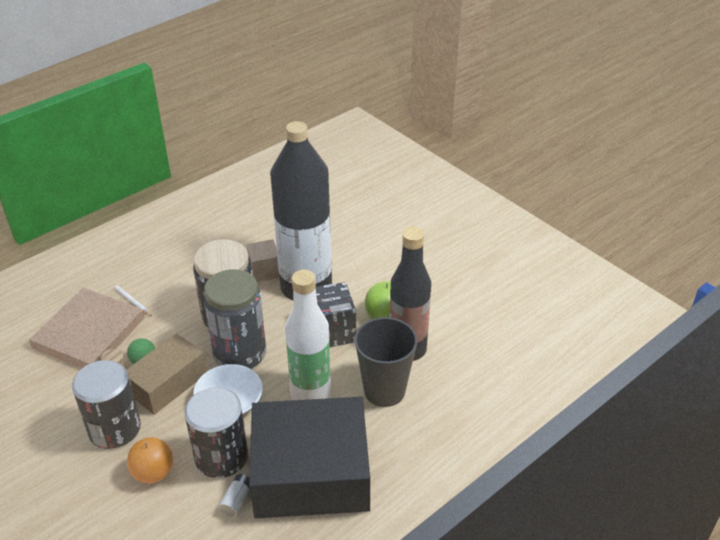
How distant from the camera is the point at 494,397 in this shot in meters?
1.294

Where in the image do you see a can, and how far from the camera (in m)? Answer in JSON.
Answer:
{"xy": [106, 404], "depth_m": 1.162}

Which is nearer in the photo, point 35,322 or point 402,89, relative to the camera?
point 35,322

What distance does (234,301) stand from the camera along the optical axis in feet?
4.068

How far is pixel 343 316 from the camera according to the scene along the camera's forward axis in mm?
1331

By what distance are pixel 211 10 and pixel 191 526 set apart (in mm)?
3382

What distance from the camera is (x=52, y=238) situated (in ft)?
9.464

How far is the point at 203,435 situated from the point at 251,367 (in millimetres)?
218

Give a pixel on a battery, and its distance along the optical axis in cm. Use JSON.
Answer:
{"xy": [235, 496], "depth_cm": 114.1}

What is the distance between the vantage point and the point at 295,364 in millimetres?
1226

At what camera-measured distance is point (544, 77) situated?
364.3cm

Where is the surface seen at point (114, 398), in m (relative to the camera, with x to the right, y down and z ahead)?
(-0.325, 0.170, 1.163)

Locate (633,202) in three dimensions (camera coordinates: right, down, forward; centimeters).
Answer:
(93.9, -23.3, 301.9)

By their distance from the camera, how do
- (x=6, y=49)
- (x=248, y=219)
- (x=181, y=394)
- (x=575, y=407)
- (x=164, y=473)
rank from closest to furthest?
(x=575, y=407)
(x=164, y=473)
(x=181, y=394)
(x=248, y=219)
(x=6, y=49)

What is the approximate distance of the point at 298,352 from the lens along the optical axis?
1.204m

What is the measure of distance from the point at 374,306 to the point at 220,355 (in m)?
0.248

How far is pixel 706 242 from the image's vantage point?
9.381ft

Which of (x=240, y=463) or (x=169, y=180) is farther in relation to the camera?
(x=169, y=180)

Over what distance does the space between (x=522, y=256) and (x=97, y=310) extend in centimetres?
71.7
